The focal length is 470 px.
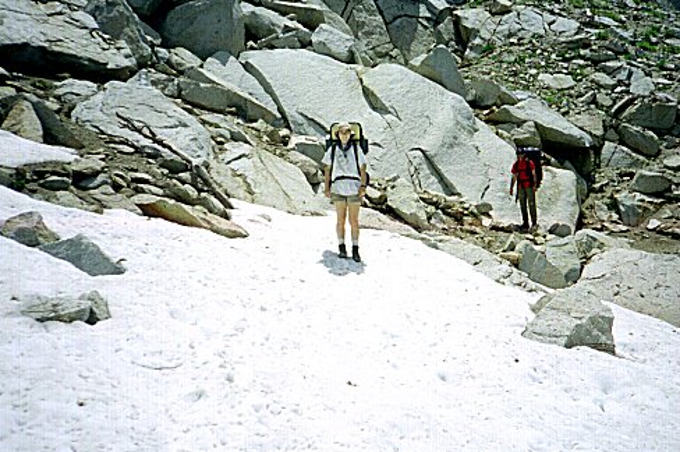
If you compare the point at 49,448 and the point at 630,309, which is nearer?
the point at 49,448

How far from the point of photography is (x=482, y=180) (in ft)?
57.3

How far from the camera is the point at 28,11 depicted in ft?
44.4

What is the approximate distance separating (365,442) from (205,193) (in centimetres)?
732

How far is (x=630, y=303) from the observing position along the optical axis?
11011mm

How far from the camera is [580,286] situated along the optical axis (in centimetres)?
1147

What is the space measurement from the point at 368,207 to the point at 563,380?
8367mm

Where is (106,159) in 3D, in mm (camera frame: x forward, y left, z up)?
(9942, 4770, 1356)

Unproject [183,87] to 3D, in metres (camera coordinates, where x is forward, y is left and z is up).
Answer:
(15.30, 4.95, 4.40)

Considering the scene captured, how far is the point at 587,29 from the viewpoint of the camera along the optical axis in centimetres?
2960

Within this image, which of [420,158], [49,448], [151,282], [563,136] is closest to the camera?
[49,448]

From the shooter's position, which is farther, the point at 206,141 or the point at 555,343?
the point at 206,141

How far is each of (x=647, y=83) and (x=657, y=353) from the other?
23078 mm

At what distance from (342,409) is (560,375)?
135 inches

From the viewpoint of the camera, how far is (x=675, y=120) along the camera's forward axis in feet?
77.7

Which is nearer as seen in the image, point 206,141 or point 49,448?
point 49,448

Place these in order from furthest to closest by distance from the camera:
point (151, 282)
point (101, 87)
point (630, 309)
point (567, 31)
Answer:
point (567, 31)
point (101, 87)
point (630, 309)
point (151, 282)

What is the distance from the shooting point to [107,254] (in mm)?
6906

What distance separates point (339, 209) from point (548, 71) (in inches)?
874

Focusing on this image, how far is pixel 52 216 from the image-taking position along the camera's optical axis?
7.40 metres

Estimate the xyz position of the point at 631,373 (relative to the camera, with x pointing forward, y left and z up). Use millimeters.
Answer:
(6803, -4343, -2185)

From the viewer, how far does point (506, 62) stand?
2789 cm

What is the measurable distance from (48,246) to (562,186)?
17854mm
